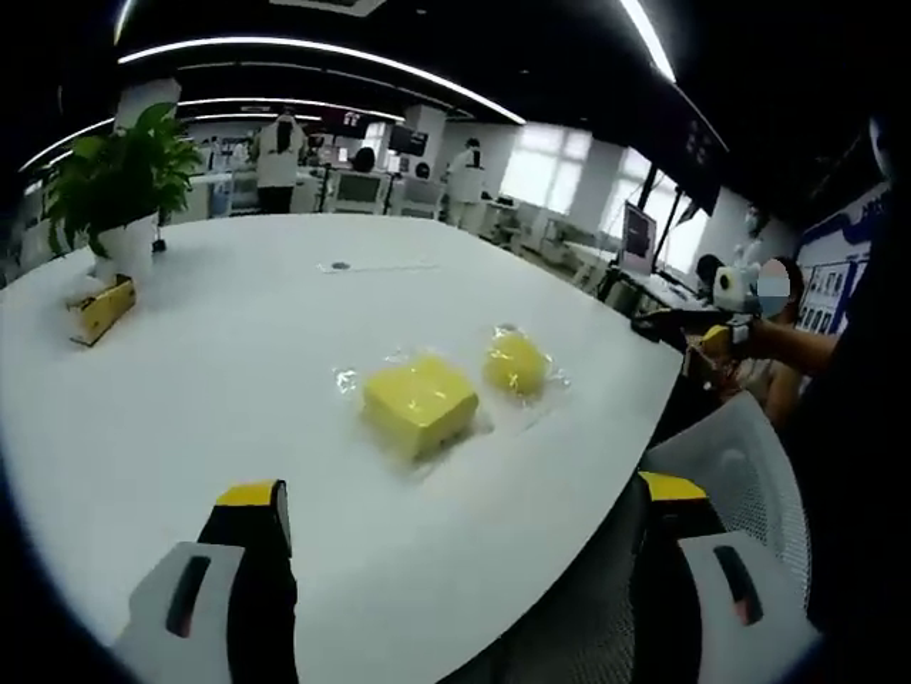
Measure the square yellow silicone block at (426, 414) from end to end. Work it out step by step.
True span ≈ 8.1 cm
Opposite edges: (395, 367), (444, 440)
Span in the image = sqrt((444 - 395)^2 + (440 - 367)^2) = 88 px
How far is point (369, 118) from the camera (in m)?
2.624
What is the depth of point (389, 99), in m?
4.983
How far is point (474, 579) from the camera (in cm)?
16.1
